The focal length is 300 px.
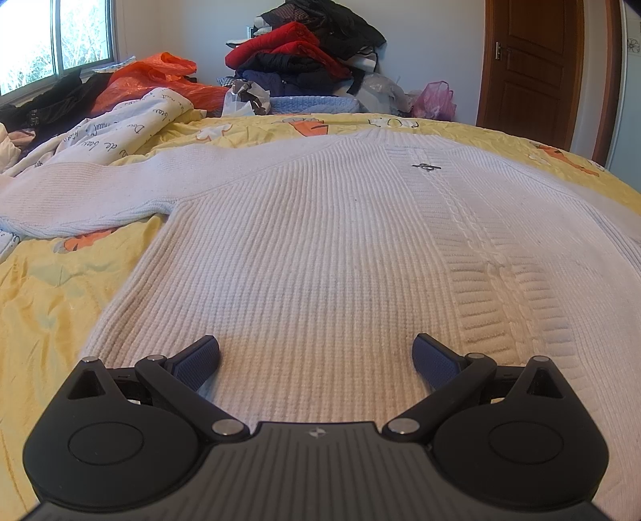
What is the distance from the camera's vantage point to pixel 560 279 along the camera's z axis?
0.561ft

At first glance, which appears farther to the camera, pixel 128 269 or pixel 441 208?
pixel 441 208

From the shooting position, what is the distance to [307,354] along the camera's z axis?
5.41 inches

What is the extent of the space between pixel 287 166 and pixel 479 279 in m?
0.220

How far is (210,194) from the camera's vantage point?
0.832 ft

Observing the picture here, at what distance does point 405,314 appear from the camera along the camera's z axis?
15.4 centimetres

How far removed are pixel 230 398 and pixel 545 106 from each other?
2.595m

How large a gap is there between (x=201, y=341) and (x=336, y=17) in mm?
1913

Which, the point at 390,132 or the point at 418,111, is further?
the point at 418,111

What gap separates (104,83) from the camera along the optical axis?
626 mm

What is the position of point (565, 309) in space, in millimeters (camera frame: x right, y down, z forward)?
(168, 29, 148)

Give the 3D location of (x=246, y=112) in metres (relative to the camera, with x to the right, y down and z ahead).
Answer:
(-0.165, -0.366, 0.631)

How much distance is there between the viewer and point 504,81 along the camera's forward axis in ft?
5.009

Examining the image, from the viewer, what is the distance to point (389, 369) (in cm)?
12.9

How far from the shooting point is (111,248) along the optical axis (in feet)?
0.672

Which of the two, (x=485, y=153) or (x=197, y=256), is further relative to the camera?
(x=485, y=153)

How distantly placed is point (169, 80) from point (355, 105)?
1.735 feet
